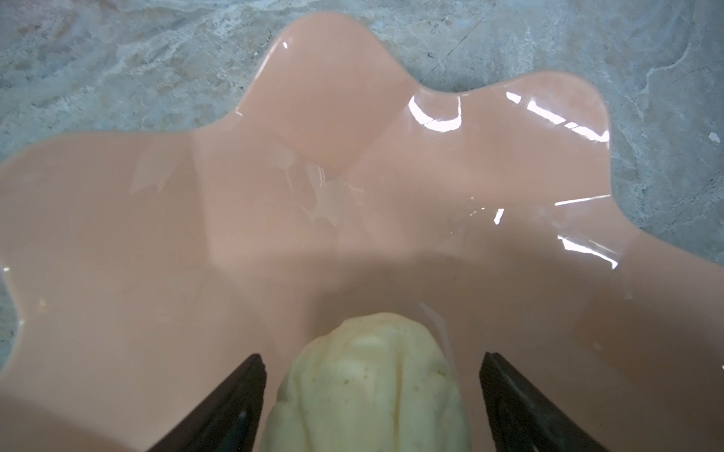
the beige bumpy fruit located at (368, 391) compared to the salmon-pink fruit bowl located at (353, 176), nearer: The beige bumpy fruit.
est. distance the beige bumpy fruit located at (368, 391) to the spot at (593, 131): 12 cm.
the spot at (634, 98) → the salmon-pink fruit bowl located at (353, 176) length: 21 cm.
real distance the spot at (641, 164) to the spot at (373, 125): 19 cm.
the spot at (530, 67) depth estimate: 18 cm.
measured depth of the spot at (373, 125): 11 cm.
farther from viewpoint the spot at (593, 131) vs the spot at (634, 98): The spot at (634, 98).
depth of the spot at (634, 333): 10 cm.
